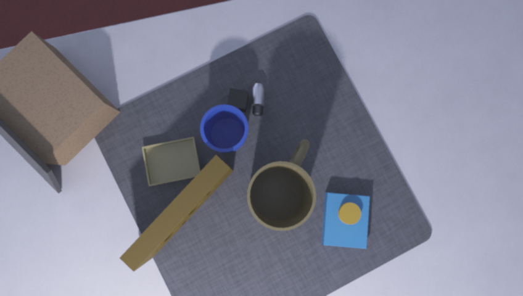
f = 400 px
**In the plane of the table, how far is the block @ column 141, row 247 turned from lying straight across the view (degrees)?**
47

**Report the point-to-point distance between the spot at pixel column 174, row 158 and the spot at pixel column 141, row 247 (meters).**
0.131

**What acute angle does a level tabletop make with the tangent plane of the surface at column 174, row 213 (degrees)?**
0

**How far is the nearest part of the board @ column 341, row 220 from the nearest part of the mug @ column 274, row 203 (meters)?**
0.028

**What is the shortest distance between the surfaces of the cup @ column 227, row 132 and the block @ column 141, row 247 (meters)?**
0.006

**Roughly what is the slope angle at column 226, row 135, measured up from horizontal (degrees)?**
0

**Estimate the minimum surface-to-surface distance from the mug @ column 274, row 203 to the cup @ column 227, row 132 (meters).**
0.037

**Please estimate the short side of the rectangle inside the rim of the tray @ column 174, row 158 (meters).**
0.048

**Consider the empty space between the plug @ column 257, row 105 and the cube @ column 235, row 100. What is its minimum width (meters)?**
0.004

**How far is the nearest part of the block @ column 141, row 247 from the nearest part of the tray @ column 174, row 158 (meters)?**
0.004

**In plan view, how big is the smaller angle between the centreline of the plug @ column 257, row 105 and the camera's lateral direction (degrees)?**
88

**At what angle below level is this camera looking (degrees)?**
85

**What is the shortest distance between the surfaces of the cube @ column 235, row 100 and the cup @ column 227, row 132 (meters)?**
0.007

